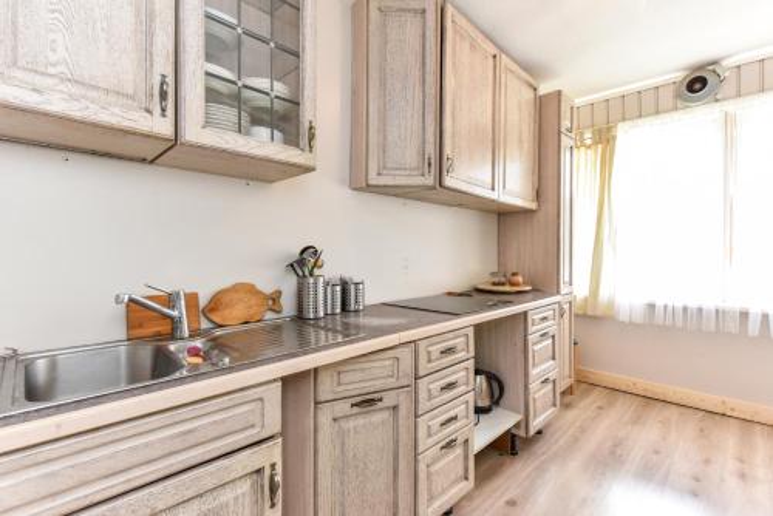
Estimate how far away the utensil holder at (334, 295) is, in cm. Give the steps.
Edges: (333, 279), (333, 314)
Physical size ≈ 16.2 cm
Size in pixels = 314 − 279 = 35 px
Focal length ≈ 370 px
Depth = focal length × physical size ÷ size in pixels = 370 × 16.2 ÷ 35 = 171.3 cm
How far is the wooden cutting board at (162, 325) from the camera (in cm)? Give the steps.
Edges: (124, 317), (201, 313)
Physical size ≈ 26.1 cm
Size in pixels = √((201 − 124)² + (317 − 313)²) = 77 px
Depth = focal length × physical size ÷ size in pixels = 370 × 26.1 ÷ 77 = 125.4 cm
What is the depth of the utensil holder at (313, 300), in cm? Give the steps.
Edges: (311, 276), (311, 319)
Physical size ≈ 18.8 cm
Size in pixels = 319 − 276 = 43 px
Depth = focal length × physical size ÷ size in pixels = 370 × 18.8 ÷ 43 = 161.8 cm
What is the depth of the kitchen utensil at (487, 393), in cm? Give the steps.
Edges: (487, 369), (487, 413)
Physical size ≈ 25.8 cm
Size in pixels = 413 − 369 = 44 px
Depth = focal length × physical size ÷ size in pixels = 370 × 25.8 ÷ 44 = 217.0 cm
